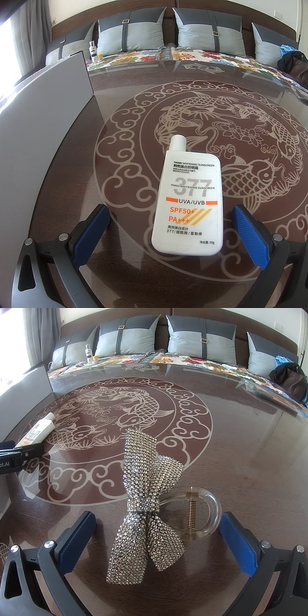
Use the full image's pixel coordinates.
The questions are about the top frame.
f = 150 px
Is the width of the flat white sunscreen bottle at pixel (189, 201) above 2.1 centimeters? yes
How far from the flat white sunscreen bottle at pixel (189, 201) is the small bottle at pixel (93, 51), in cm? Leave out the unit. 107.2
